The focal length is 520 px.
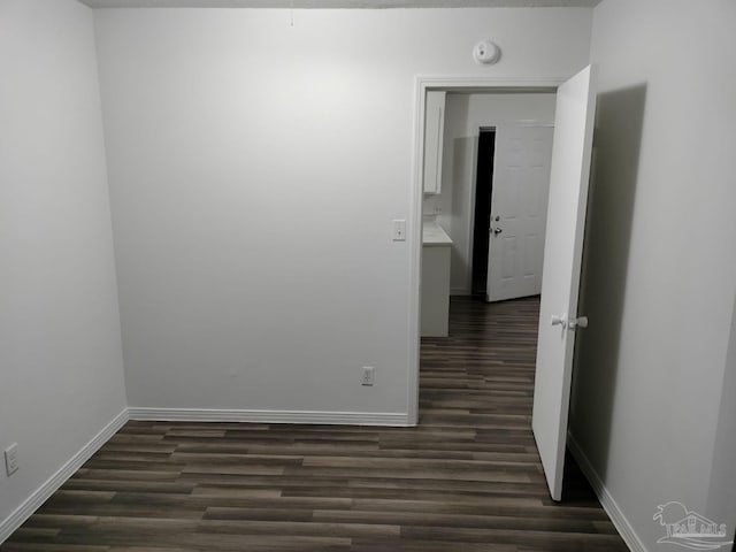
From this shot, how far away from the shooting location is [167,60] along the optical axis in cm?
288

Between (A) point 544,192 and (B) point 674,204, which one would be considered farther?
(A) point 544,192

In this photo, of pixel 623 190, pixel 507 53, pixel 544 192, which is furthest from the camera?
pixel 544 192

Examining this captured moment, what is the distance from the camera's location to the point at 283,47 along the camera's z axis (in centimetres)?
286

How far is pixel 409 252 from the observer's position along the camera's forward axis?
10.0ft

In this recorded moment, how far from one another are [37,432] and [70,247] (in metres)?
0.92

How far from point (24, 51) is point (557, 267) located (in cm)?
267

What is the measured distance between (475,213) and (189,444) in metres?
4.51

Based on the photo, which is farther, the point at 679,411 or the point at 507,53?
the point at 507,53

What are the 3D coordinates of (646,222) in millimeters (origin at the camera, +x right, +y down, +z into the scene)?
(1123, -215, 2111)

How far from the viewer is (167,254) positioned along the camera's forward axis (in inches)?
122

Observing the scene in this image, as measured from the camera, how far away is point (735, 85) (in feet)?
5.13

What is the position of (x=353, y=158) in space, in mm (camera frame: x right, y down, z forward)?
(-81, -668, 2973)

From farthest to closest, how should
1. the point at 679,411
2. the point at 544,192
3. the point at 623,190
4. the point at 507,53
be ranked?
the point at 544,192 → the point at 507,53 → the point at 623,190 → the point at 679,411

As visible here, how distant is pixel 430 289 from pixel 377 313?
179cm

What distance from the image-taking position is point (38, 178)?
2445 mm

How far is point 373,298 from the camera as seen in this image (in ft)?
10.3

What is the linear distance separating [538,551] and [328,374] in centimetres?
153

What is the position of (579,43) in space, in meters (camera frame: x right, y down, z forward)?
(1.13, -1.25, 2.81)

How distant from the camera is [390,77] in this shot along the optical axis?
2875 millimetres

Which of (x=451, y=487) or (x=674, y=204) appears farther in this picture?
(x=451, y=487)

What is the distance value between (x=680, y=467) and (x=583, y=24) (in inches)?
87.7

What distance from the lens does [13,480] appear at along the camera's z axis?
2326 millimetres
